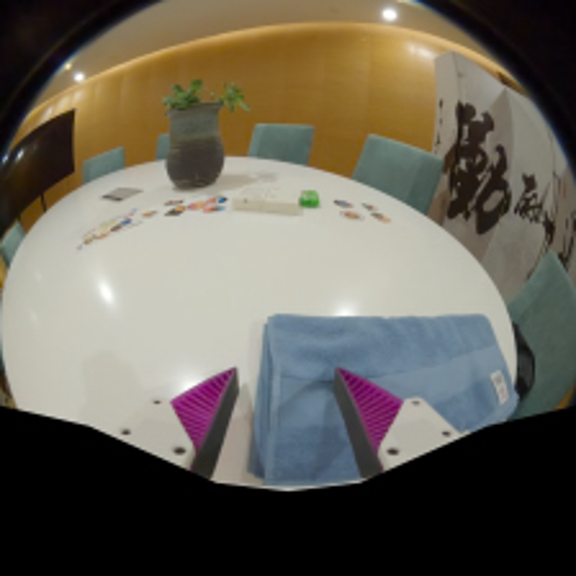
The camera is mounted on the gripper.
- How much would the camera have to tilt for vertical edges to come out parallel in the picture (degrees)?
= 41
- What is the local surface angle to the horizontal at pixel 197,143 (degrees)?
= 79
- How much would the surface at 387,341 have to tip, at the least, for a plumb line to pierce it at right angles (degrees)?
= 17
